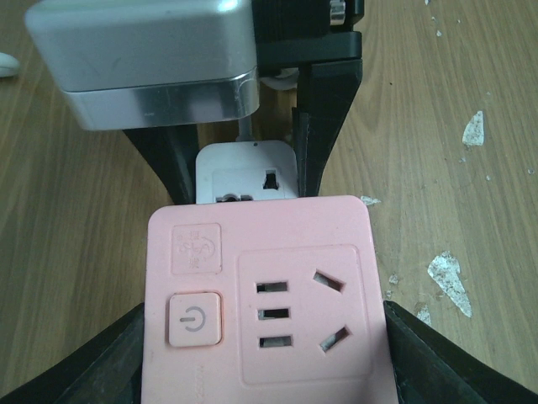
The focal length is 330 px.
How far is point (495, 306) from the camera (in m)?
0.17
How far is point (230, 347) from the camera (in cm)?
7.7
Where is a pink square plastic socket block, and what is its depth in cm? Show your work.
Location: (264, 302)
Edges: (145, 300), (382, 300)
Span in the image = 382 - 145 = 237 px
Physical span ≈ 5.7 cm
Distance = focal length · physical span / span in the image = 330 · 5.7 / 237 = 7.9 cm
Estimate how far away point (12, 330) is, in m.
0.16
